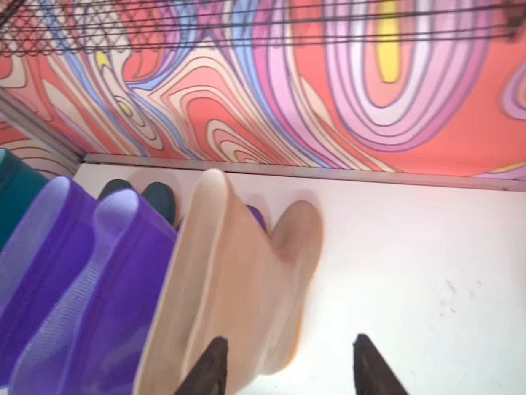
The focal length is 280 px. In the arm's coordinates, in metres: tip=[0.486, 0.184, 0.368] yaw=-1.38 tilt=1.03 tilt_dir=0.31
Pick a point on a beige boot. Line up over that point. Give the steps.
Beige boot: pixel (237, 279)
Going straight down, the gripper lands at: (339, 373)
Error right in the picture ~ -0.069 m
Error up in the picture ~ 0.058 m
Picture right, in the arm's axes = (cos(yaw), sin(yaw)) = (cos(-1.38), sin(-1.38)) = (0.190, -0.982)
Picture up, in the arm's axes = (-sin(yaw), cos(yaw)) = (0.982, 0.190)
Move = error right * picture right + error up * picture up = -0.069 * (0.190, -0.982) + 0.058 * (0.982, 0.190) = (0.044, 0.079) m
Goal = tip + move = (0.486, 0.184) + (0.044, 0.079) = (0.530, 0.263) m
Length of the move = sqrt(0.044**2 + 0.079**2) = 0.090 m
Lined up before moving (within 0.02 m)? 0.090 >= 0.02, so no
